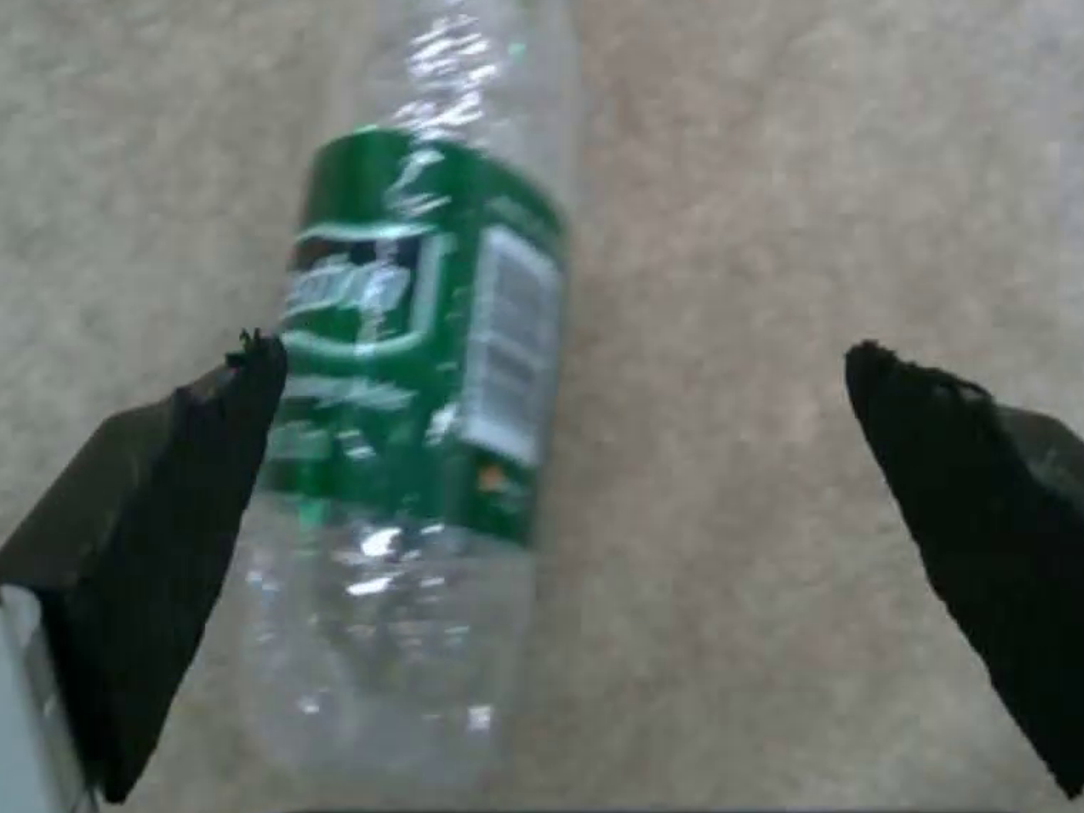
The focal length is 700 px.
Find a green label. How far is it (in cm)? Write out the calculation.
Position in the image: (420, 323)
Edges: (284, 315), (557, 353)
Size in the image = sqrt((557 - 284)**2 + (353 - 315)**2) = 276 px
Real size ~ 5.9 cm
Distance = focal length * real size / size in the image = 700 * 5.9 / 276 = 15.0 cm
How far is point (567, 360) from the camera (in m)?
0.194
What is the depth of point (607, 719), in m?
0.186
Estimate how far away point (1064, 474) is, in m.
0.086
